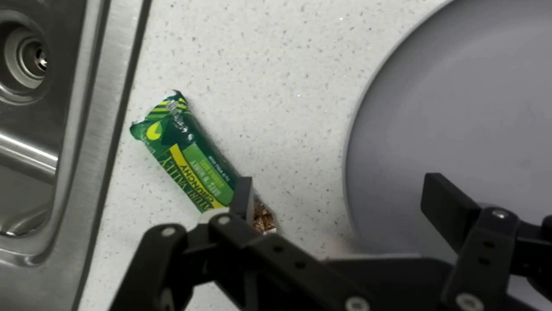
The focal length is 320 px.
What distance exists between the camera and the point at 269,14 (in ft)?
0.74

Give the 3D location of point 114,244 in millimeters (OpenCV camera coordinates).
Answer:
(-150, 81, 289)

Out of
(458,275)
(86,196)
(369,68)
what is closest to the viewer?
(458,275)

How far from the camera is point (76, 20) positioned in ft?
0.80

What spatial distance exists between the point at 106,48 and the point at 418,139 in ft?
0.81

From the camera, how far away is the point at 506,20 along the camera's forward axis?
0.20 metres

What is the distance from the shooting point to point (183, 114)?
9.27 inches

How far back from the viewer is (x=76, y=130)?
26.3 cm

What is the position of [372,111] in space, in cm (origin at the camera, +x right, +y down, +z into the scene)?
(6.9, -3.3, 23.0)

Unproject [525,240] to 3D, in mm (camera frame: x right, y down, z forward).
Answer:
(86, 30, 111)

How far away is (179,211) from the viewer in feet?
0.89

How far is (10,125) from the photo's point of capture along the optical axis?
277 millimetres

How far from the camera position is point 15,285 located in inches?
12.22

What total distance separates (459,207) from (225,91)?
0.17m

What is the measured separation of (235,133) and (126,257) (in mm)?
159

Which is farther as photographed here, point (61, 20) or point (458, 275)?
point (61, 20)

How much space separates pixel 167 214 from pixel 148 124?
8.5 cm

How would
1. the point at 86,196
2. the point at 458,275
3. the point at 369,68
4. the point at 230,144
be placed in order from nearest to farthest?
the point at 458,275 → the point at 369,68 → the point at 230,144 → the point at 86,196

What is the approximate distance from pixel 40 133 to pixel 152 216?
119 millimetres

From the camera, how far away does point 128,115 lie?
25.6cm

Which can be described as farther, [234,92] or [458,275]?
[234,92]

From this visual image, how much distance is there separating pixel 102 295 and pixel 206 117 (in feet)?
0.68
